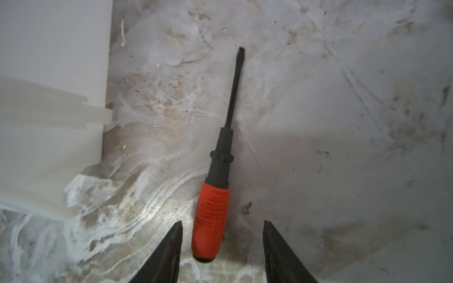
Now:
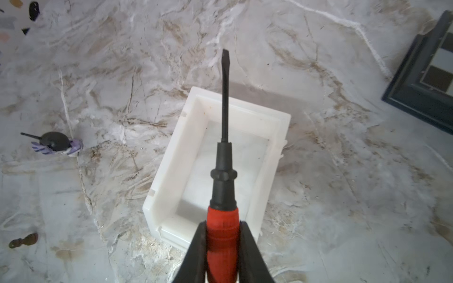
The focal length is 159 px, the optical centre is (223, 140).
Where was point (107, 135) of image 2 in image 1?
out of view
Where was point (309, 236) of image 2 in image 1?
[219, 109]
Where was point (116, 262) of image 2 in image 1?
out of view
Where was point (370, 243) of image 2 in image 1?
[332, 82]
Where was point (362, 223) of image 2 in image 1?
[314, 49]
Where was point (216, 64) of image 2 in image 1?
out of view
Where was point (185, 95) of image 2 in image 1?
out of view
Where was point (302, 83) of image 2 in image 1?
out of view
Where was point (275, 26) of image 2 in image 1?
out of view
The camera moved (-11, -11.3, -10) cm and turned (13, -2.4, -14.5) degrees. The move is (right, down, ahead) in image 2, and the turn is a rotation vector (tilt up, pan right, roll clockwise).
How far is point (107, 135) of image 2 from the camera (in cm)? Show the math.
In image 1: out of view, so can't triangulate
Depth: about 28.5 cm
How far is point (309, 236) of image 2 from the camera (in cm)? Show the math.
In image 1: (219, 109)
Lens distortion: small, but non-square pixels can throw off triangulation
Depth: about 20.9 cm
